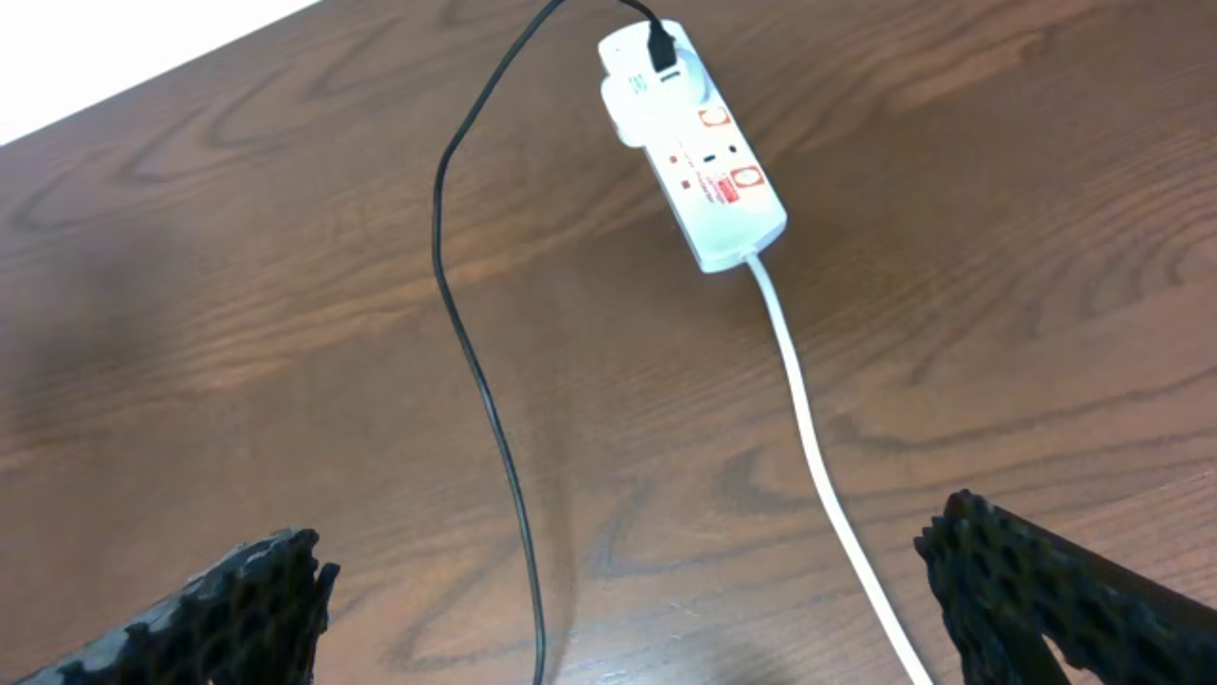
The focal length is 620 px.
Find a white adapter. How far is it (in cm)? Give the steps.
Location: (670, 113)
Opposite edges: (651, 162), (732, 116)
Span in the image = sqrt((732 - 651)**2 + (162 - 116)**2) = 93 px
Actual span ~ 6.6 cm
Distance from the camera = focal length * actual span / span in the image = 620 * 6.6 / 93 = 44.0 cm
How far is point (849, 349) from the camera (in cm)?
38.9
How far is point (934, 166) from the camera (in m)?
0.414
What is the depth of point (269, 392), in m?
0.465
